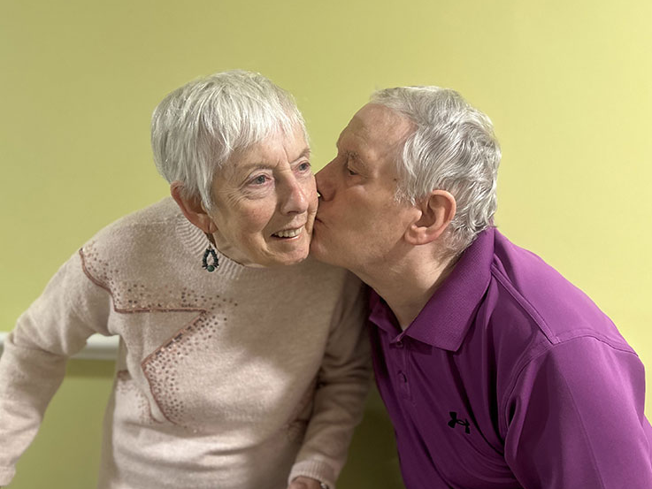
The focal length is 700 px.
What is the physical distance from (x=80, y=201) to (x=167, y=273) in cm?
35

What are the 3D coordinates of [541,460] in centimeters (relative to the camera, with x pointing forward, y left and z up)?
(115, -35, -35)

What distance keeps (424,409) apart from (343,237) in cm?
38

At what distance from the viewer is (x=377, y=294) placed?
1.40m

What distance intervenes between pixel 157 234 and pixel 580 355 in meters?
0.77

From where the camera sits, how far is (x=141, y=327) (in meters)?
1.37

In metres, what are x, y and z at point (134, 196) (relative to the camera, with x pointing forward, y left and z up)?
(1.53, 0.42, 0.10)

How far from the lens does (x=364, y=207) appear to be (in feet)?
3.91

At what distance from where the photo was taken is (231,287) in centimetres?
132

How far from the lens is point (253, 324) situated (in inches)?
53.5

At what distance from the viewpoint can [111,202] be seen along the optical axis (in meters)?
1.54

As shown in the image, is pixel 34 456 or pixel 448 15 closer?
pixel 448 15

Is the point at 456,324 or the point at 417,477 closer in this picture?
the point at 456,324

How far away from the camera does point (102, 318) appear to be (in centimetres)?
140

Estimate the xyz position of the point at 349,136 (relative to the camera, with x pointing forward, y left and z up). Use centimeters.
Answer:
(121, -4, 19)

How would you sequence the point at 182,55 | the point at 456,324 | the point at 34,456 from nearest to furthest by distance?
the point at 456,324 < the point at 182,55 < the point at 34,456

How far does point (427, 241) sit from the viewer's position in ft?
3.95

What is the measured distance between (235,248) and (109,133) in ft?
1.46

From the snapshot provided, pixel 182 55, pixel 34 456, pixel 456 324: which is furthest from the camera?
pixel 34 456

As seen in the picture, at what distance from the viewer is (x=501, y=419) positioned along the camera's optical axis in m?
1.19

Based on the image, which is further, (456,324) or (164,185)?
(164,185)

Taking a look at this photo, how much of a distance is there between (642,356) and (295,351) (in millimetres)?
807

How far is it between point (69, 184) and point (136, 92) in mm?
254
